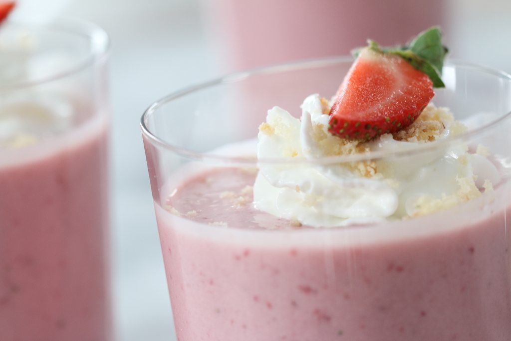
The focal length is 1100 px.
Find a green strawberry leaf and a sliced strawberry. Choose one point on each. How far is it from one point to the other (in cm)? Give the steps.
Green strawberry leaf: pixel (419, 53), depth ~ 23.7 cm
Sliced strawberry: pixel (379, 96), depth ~ 21.3 cm
Difference across the image ~ 1.6 cm
Depth difference = 23.7 - 21.3 = 2.4 cm
Distance = sqrt(difference across the image**2 + depth difference**2) = sqrt(1.6**2 + 2.4**2) = 2.9 cm
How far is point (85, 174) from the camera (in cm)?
30.0
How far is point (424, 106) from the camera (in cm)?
21.7
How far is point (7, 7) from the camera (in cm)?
30.6
